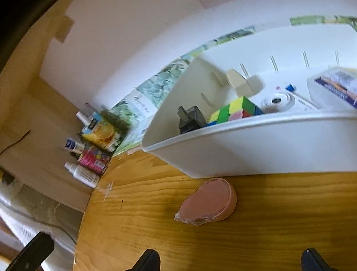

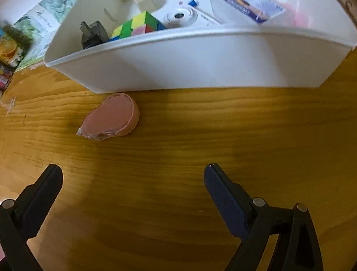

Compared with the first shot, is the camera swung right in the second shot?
yes
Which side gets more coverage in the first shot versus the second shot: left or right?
left
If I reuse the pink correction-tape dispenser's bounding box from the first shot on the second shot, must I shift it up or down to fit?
up
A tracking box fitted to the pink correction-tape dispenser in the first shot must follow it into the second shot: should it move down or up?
up
